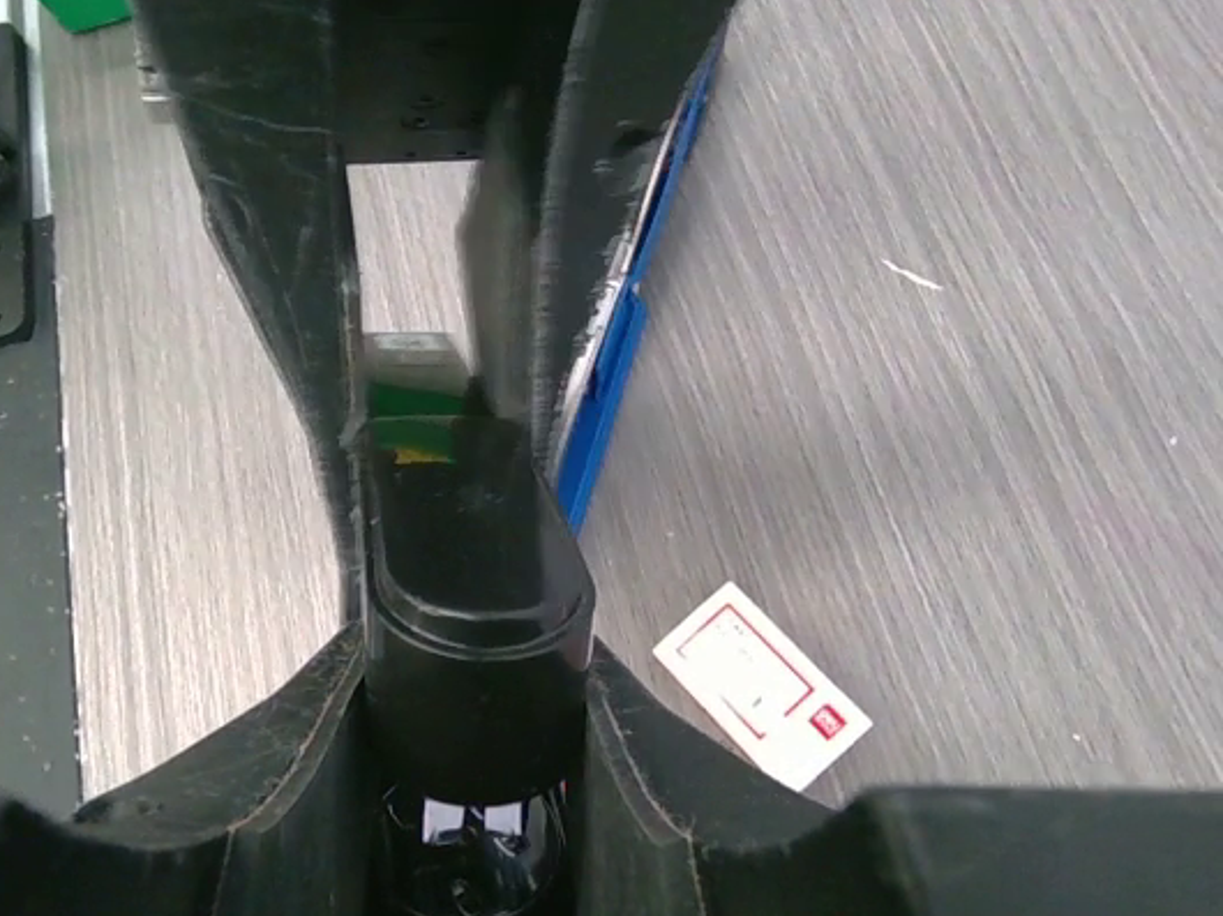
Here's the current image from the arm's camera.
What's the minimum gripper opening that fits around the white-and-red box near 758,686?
3.8 cm
